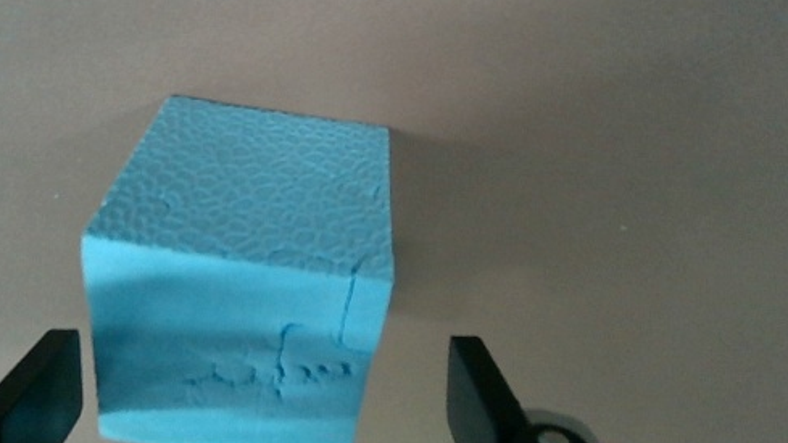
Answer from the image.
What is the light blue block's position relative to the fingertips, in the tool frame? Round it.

0 cm left, then 4 cm up, then 4 cm back

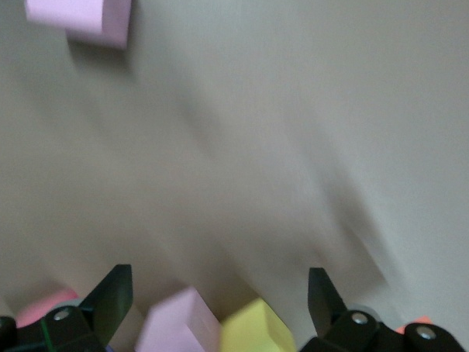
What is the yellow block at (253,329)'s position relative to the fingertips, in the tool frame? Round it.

2 cm right, then 12 cm down, then 14 cm forward

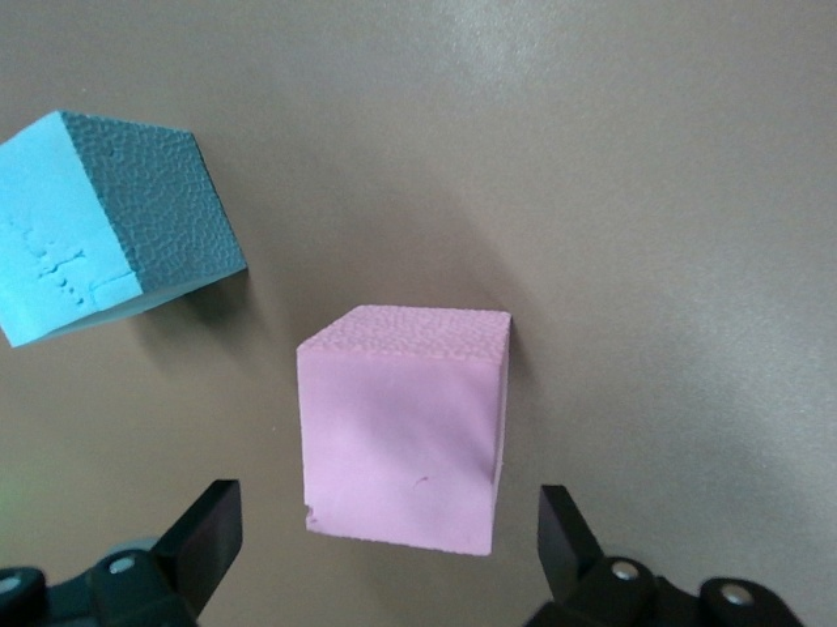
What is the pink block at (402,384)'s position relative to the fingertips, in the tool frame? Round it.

0 cm right, then 5 cm up, then 2 cm back

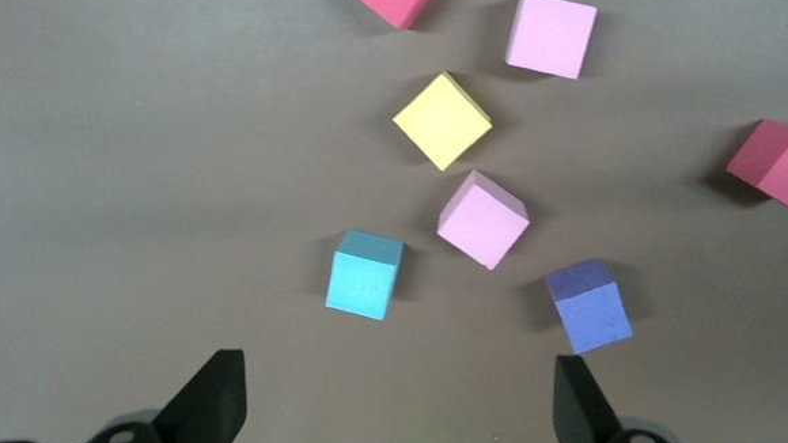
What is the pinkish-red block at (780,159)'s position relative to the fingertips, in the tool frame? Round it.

31 cm right, then 6 cm up, then 30 cm forward

